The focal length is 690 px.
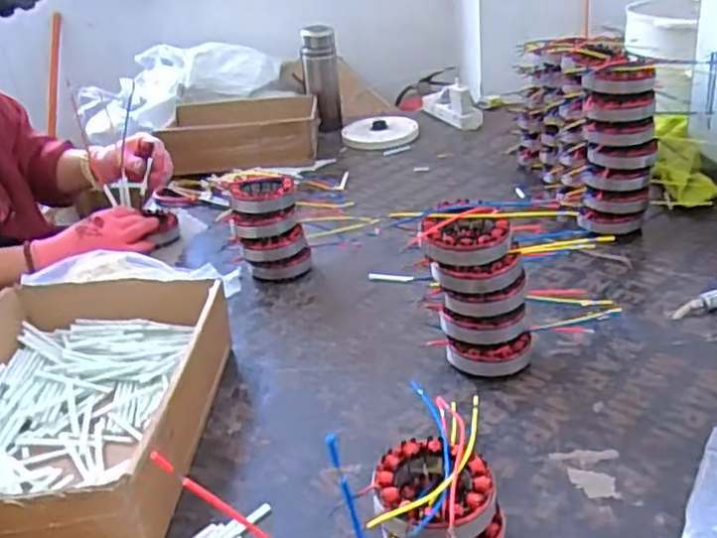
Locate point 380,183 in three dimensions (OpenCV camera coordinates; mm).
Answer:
(39, -150, 1198)

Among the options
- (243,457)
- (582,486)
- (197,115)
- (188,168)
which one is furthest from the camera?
(197,115)

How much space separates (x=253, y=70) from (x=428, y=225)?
105.6 centimetres

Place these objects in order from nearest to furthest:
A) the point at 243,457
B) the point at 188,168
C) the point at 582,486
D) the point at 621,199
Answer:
1. the point at 582,486
2. the point at 243,457
3. the point at 621,199
4. the point at 188,168

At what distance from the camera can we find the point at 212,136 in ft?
4.116

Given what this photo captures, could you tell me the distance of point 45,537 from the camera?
0.482 metres

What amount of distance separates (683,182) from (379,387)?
595 mm

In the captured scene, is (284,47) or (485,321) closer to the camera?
(485,321)

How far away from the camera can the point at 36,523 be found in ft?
1.550

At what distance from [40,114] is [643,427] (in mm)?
2039

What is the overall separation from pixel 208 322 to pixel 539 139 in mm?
678

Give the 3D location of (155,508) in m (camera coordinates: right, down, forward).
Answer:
(-0.153, 0.181, 0.516)

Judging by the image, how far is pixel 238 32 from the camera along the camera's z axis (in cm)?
193.0

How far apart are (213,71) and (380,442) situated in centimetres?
112.9

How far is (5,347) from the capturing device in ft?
2.338

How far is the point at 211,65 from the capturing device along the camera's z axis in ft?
4.987

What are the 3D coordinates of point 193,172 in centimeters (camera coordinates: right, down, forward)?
(-30.2, -17.7, 125.3)

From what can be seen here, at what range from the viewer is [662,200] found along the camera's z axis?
1025 mm

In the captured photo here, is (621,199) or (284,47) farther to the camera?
(284,47)

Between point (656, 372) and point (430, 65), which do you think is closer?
point (656, 372)

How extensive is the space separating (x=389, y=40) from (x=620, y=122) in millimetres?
1216

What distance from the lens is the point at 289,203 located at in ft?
2.885

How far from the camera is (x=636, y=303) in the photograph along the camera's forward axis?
0.787 meters
